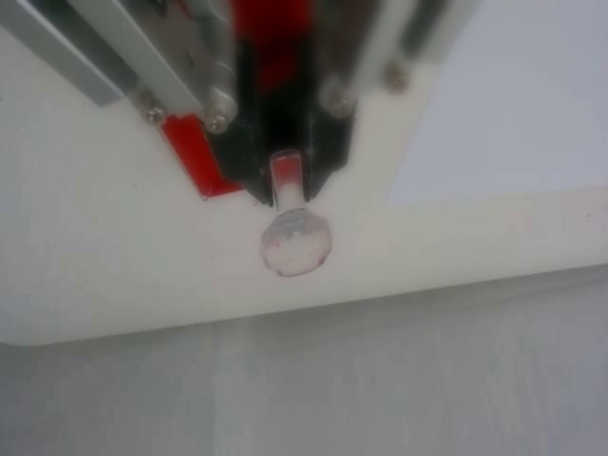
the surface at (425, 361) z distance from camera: 451 millimeters
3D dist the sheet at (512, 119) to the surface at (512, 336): 344 millimeters
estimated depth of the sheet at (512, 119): 222 millimeters
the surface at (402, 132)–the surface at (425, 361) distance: 324 millimeters
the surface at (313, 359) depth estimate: 454 millimeters
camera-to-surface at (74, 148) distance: 199 millimeters
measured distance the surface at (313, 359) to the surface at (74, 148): 356 millimeters
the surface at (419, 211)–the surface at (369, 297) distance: 178 millimeters
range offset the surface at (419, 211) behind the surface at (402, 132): 83 millimeters
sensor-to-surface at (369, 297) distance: 457 millimeters
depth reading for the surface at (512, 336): 461 millimeters
